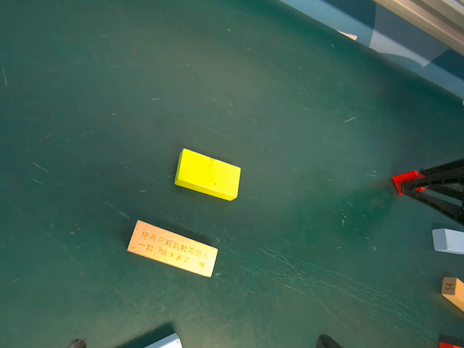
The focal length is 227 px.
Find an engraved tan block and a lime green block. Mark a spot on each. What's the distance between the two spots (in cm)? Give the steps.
Engraved tan block: at (171, 248), depth ≈ 18.8 cm
Lime green block: at (208, 174), depth ≈ 20.6 cm
Offset across the image ≈ 6.7 cm
Depth offset = 20.6 − 18.8 = 1.8 cm
Distance = √(offset across the image² + depth offset²) = √(6.7² + 1.8²) = 6.9 cm
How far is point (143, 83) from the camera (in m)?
0.222
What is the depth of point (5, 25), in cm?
19.4
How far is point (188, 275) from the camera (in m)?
0.202
